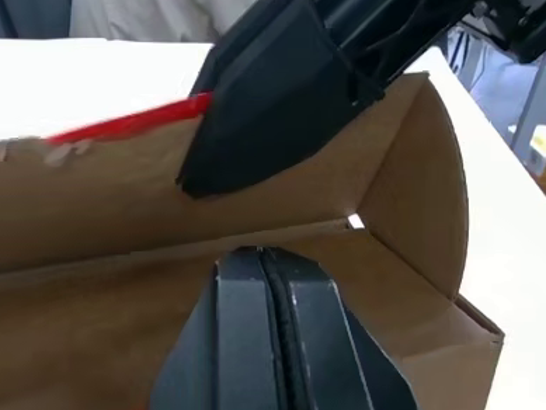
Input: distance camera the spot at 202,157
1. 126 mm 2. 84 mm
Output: 1.
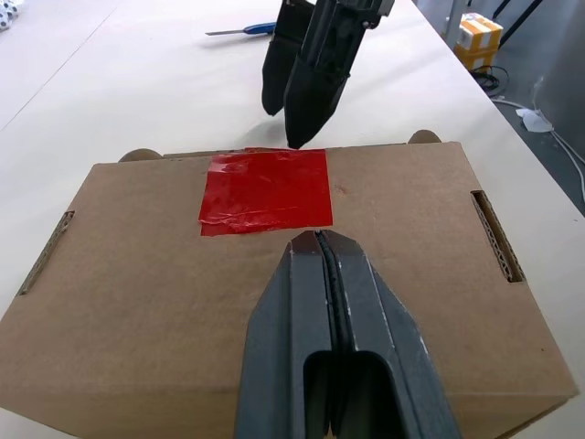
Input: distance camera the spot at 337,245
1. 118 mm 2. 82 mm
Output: 2.
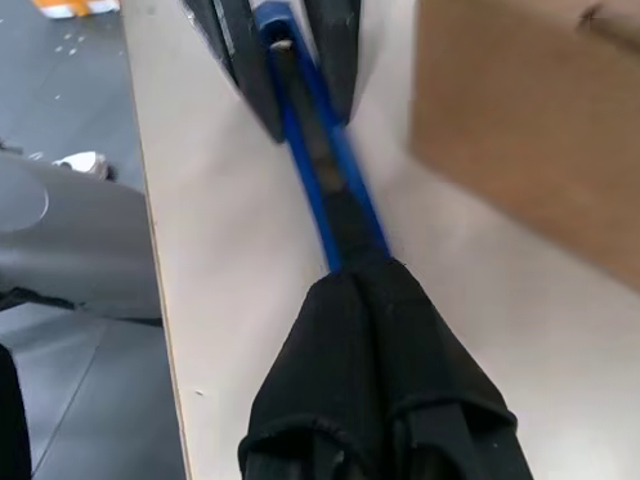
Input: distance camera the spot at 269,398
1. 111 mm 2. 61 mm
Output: 2.
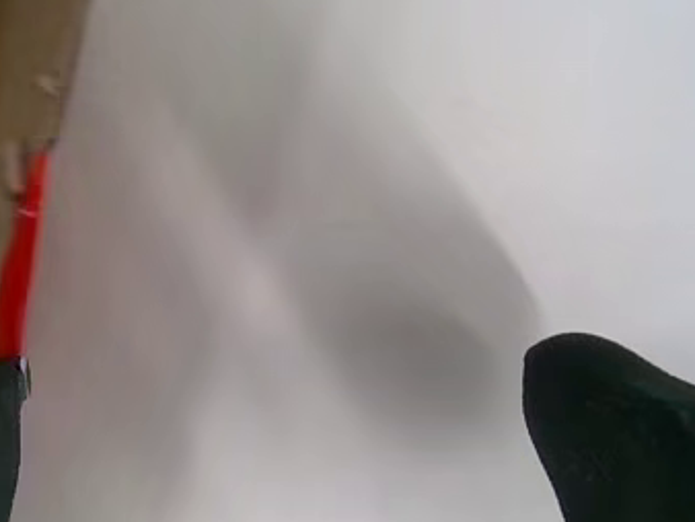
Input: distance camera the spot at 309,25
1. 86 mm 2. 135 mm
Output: 2.
